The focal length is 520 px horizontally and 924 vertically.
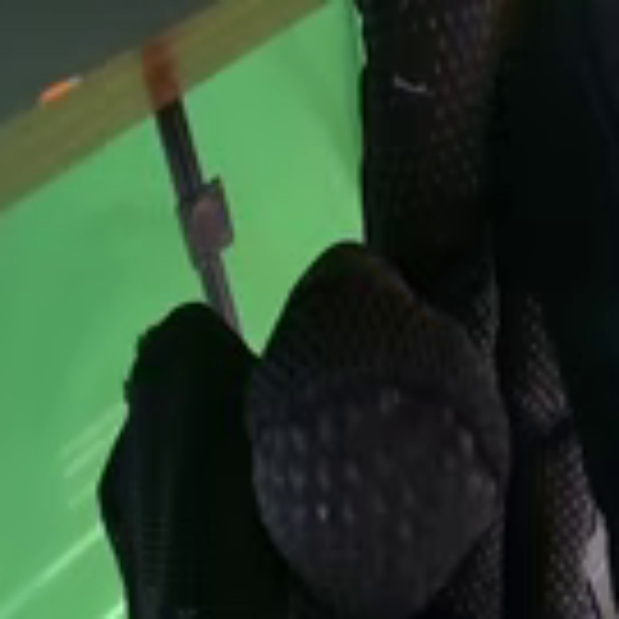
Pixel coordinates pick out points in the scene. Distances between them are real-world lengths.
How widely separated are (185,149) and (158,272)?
795 millimetres

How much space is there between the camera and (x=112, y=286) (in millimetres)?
1153

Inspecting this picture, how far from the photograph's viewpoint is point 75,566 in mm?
1142

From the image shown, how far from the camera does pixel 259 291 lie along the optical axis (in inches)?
47.14

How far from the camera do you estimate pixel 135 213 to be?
116.4 centimetres

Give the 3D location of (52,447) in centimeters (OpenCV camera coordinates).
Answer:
(-53.0, 16.3, 113.2)

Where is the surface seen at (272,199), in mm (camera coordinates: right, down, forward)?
(-80, -140, 1213)

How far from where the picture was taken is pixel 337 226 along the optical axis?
1.271 metres

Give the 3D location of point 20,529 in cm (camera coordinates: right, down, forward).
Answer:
(-59.1, 25.7, 112.1)

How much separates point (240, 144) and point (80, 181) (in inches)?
12.92

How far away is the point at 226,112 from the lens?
3.865 ft

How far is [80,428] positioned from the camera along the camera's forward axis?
1144 millimetres

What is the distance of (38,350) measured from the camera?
3.681ft

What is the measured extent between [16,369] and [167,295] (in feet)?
0.993

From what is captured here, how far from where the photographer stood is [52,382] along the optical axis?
1.130 m
